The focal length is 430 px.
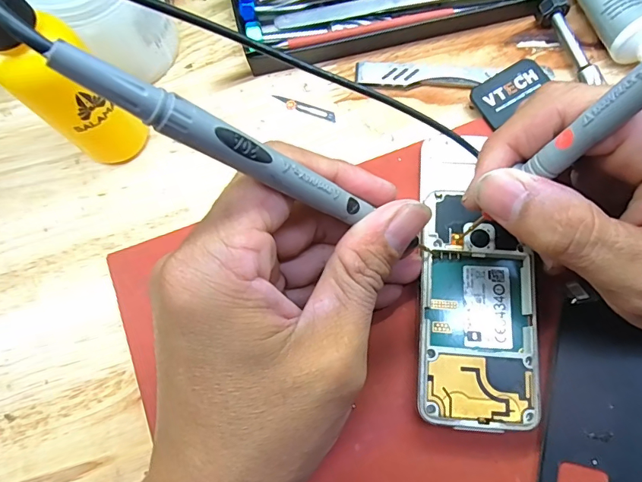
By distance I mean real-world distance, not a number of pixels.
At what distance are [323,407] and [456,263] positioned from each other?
93 millimetres

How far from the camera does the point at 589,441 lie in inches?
6.83

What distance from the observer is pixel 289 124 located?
0.766 ft

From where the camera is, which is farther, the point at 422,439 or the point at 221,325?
the point at 422,439

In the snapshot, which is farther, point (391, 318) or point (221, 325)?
point (391, 318)

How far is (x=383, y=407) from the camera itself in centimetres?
18.5

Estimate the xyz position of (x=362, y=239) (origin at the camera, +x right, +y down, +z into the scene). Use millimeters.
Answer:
(14, 0, 142)

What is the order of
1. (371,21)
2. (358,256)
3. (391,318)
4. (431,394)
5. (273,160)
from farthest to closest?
1. (371,21)
2. (391,318)
3. (431,394)
4. (358,256)
5. (273,160)

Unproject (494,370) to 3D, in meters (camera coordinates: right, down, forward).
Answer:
(0.070, 0.052, 0.169)

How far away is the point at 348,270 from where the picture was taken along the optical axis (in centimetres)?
14.0

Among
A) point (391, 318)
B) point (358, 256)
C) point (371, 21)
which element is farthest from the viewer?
point (371, 21)

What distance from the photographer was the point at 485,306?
183mm

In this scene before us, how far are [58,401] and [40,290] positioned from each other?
53 millimetres

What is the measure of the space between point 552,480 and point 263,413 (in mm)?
130

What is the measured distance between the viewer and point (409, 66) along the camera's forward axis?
231 millimetres

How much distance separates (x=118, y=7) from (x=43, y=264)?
0.127 meters

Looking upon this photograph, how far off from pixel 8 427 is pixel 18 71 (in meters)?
0.151

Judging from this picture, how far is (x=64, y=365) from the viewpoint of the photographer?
0.208 metres

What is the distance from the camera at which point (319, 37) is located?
9.03 inches

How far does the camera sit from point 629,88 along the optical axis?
0.112 metres

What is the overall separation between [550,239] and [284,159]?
0.085 meters

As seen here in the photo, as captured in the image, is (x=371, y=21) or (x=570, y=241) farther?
(x=371, y=21)

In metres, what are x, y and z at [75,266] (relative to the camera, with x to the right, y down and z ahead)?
(-0.118, 0.012, 0.220)
